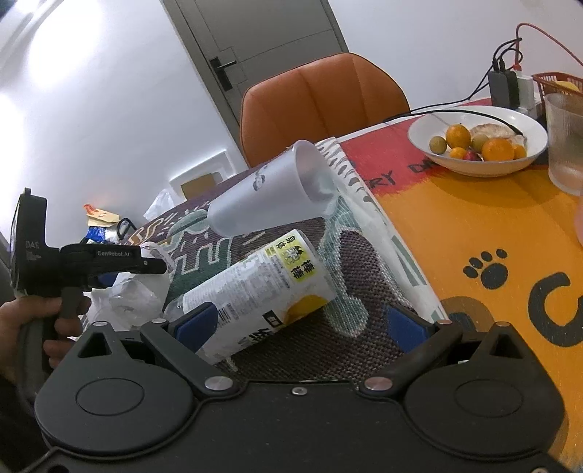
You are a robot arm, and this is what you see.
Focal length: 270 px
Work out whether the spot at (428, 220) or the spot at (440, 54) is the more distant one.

Of the spot at (428, 220) and the spot at (440, 54), the more remote from the camera is the spot at (440, 54).

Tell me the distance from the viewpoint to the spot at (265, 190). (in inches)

From the lens, the spot at (265, 190) is about 10.5 inches away.

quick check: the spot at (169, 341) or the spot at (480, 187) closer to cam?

Of the spot at (169, 341) and the spot at (480, 187), the shallower in depth is the spot at (169, 341).

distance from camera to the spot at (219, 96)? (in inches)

The camera sees the spot at (219, 96) at a depth of 55.4 inches.

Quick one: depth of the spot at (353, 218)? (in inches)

The spot at (353, 218) lies at roughly 10.0 inches from the camera.

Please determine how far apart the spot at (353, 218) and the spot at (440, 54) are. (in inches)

Going straight from the spot at (353, 218) to the spot at (440, 54) covers 32.3 inches.

